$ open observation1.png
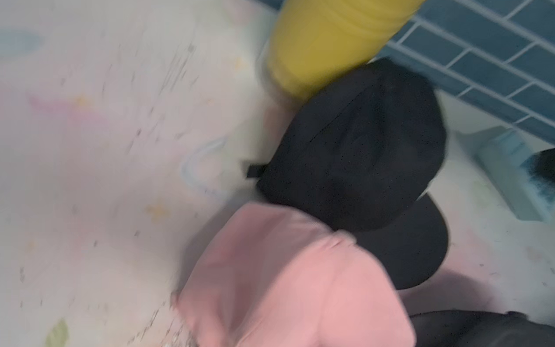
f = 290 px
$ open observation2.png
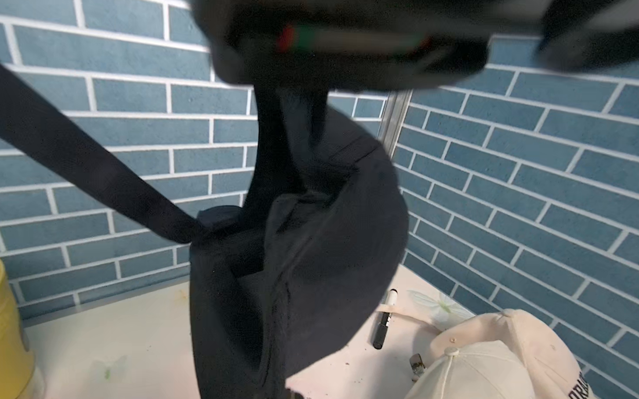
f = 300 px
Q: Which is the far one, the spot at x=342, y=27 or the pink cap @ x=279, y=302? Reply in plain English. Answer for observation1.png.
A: Of the spot at x=342, y=27 and the pink cap @ x=279, y=302, the one sitting further away is the spot at x=342, y=27.
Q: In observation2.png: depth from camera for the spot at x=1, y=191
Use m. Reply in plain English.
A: Judging by eye, the spot at x=1, y=191 is 0.295 m from the camera.
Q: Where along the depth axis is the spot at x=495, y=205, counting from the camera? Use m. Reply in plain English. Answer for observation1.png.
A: The photo places the spot at x=495, y=205 at a depth of 0.506 m.
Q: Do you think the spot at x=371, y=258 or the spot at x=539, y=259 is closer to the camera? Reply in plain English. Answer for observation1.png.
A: Measured from the camera, the closer of the spot at x=371, y=258 and the spot at x=539, y=259 is the spot at x=371, y=258.
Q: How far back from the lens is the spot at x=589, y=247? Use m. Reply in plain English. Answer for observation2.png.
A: The distance from the camera to the spot at x=589, y=247 is 0.522 m.
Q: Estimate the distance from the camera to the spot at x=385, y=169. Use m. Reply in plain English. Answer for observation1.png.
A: Judging by eye, the spot at x=385, y=169 is 0.283 m from the camera.
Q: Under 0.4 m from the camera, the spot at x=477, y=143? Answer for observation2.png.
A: no
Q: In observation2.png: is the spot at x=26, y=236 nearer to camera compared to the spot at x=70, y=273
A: yes
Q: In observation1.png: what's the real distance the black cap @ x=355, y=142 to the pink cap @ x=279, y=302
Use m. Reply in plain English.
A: As the crow flies, the black cap @ x=355, y=142 to the pink cap @ x=279, y=302 is 0.146 m.
